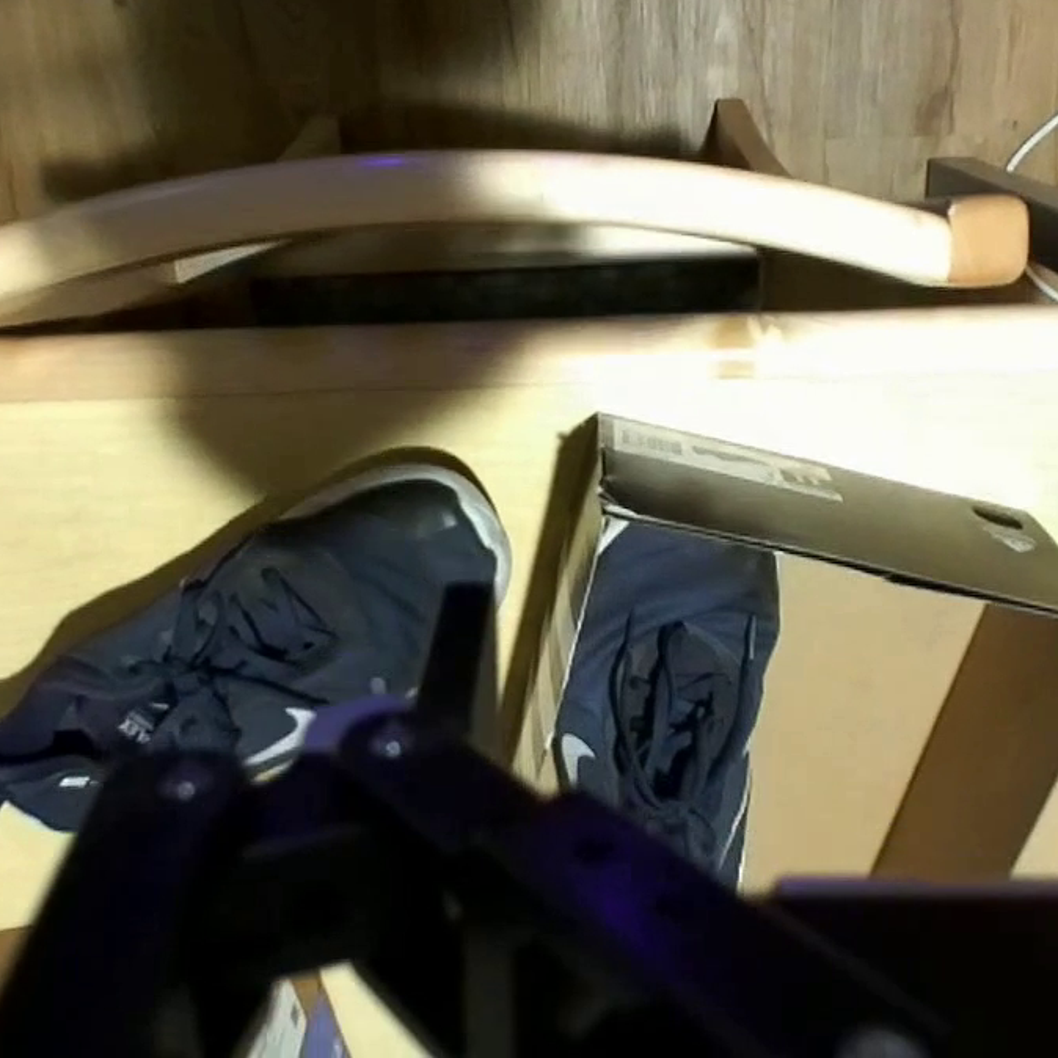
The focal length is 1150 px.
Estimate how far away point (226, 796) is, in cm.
10.5
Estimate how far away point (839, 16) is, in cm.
123.2
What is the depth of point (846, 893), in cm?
9.4
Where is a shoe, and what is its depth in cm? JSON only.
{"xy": [284, 636], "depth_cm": 53.8}
